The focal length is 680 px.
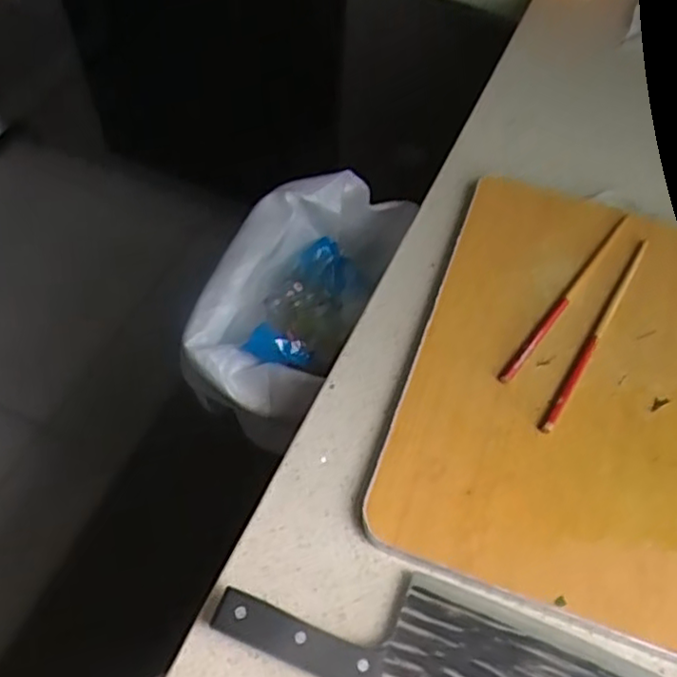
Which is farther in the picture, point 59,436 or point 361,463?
point 59,436

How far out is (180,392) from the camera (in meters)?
1.53

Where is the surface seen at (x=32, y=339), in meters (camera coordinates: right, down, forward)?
(-0.671, 0.003, 1.500)

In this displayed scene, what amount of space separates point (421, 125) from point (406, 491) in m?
0.94

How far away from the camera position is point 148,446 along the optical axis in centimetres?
141.7

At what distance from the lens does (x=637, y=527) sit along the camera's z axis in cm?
49.8

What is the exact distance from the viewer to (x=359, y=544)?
0.49 metres

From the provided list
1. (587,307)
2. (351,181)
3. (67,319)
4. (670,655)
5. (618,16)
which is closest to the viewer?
(670,655)

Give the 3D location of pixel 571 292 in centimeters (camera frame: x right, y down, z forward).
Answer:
(20.8, -4.1, 60.9)

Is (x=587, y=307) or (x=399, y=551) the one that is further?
(x=587, y=307)

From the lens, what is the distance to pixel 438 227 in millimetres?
653

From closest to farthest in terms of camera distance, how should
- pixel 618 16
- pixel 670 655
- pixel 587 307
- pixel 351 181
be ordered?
1. pixel 670 655
2. pixel 587 307
3. pixel 351 181
4. pixel 618 16

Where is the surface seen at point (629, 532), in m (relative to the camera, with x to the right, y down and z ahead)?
(0.211, 0.141, 0.496)

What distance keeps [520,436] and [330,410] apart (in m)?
0.15

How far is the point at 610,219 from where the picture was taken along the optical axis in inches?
26.02

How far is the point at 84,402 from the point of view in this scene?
150.3 centimetres

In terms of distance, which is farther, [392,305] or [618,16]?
[618,16]

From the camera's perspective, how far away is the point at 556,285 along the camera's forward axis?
61.6 centimetres

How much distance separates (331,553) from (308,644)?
67 millimetres

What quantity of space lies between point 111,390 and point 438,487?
3.802 feet

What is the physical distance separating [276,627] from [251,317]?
1.071 feet

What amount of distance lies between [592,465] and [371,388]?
0.18 meters

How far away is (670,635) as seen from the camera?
459mm
